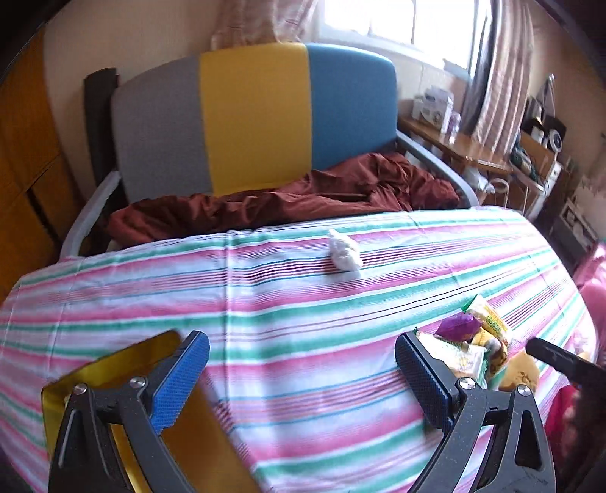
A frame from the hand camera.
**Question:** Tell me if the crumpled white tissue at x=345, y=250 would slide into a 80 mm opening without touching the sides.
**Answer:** yep

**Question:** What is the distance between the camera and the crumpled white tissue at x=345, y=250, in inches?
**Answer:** 12.2 in

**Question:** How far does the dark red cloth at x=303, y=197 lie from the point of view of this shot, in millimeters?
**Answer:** 406 mm

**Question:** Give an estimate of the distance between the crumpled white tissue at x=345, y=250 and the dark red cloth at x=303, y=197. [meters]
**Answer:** 0.151 m

